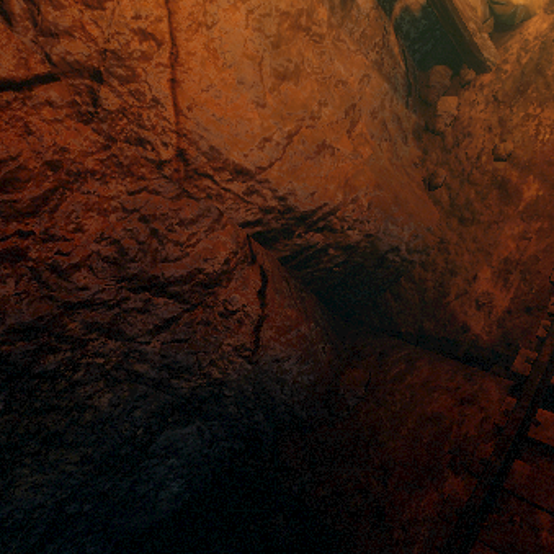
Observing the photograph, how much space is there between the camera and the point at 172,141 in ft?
12.1

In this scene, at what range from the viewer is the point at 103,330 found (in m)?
3.90

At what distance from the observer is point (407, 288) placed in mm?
4764

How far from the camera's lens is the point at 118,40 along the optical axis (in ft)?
11.1

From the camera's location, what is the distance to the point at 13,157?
3.23m

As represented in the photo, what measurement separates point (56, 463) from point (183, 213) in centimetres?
210

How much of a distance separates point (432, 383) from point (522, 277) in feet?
3.73

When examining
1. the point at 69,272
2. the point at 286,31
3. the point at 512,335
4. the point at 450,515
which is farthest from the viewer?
the point at 286,31

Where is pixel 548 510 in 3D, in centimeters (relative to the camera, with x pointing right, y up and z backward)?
(167, -144, -298)

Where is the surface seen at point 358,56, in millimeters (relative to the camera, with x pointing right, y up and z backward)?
(780, 2037, -4914)

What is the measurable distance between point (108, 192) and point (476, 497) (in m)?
3.12

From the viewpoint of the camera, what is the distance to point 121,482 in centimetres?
437

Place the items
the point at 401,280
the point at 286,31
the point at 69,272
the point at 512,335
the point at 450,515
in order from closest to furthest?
the point at 450,515, the point at 69,272, the point at 512,335, the point at 286,31, the point at 401,280

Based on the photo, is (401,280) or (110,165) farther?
(401,280)

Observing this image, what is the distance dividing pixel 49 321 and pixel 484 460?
3055 mm

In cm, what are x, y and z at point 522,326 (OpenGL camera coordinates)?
(193, -39, -391)

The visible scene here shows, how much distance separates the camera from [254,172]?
4032 millimetres

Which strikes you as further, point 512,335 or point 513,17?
point 513,17

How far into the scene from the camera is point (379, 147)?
4.98 metres

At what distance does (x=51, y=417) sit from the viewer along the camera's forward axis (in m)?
3.92

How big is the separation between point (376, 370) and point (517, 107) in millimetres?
2790

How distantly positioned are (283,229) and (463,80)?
259cm

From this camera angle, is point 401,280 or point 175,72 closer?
point 175,72
